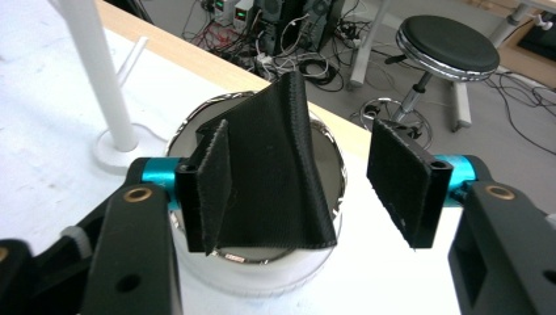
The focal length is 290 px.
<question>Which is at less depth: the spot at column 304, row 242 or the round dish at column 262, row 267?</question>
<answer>The spot at column 304, row 242.</answer>
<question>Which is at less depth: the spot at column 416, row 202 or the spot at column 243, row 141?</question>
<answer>The spot at column 416, row 202.</answer>
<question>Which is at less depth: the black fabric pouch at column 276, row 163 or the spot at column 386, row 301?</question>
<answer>The black fabric pouch at column 276, row 163.</answer>
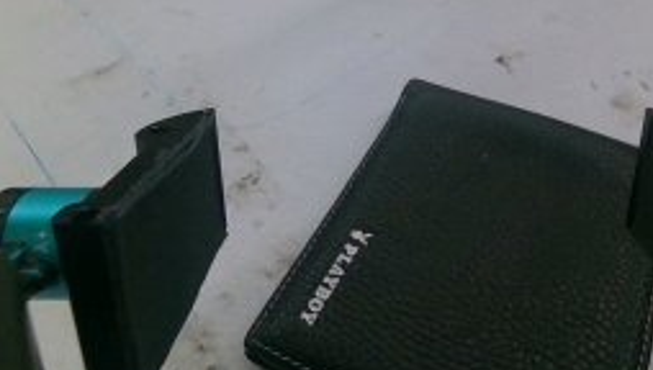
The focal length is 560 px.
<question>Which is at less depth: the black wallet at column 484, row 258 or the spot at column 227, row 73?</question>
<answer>The black wallet at column 484, row 258.</answer>
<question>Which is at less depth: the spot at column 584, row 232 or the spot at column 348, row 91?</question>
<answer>The spot at column 584, row 232.</answer>
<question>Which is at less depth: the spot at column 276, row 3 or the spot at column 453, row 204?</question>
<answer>The spot at column 453, row 204.</answer>
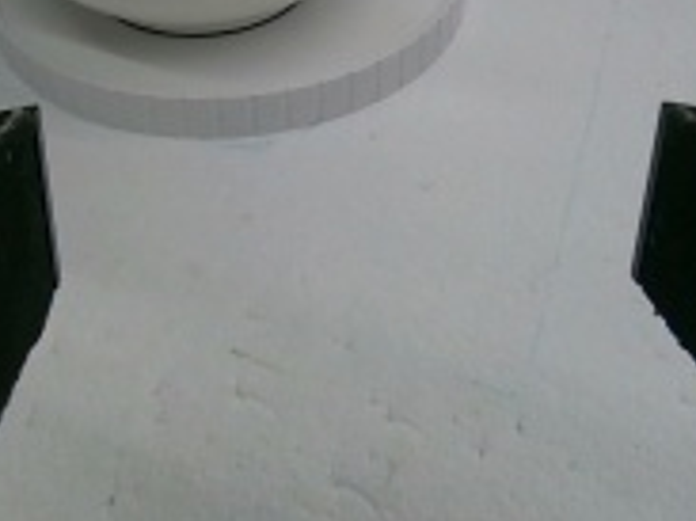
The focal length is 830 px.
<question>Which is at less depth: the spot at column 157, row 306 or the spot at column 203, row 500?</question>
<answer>The spot at column 203, row 500.</answer>
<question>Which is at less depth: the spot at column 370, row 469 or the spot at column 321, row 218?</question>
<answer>The spot at column 370, row 469.</answer>
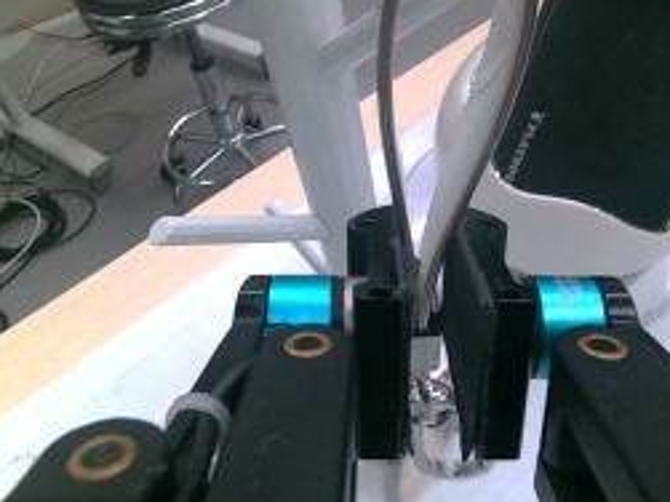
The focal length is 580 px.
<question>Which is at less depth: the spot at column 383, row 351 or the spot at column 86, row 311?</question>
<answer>The spot at column 383, row 351.</answer>
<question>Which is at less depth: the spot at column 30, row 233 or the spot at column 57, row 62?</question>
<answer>The spot at column 30, row 233.</answer>
